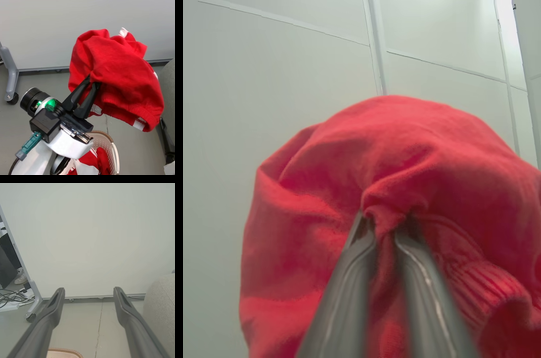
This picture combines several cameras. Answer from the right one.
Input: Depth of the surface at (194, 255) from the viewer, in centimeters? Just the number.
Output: 53.6
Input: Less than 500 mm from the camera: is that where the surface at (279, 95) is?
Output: no
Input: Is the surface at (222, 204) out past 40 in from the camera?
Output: no
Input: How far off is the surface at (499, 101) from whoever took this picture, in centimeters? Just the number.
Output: 116.6
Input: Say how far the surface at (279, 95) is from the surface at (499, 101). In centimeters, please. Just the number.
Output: 106.7
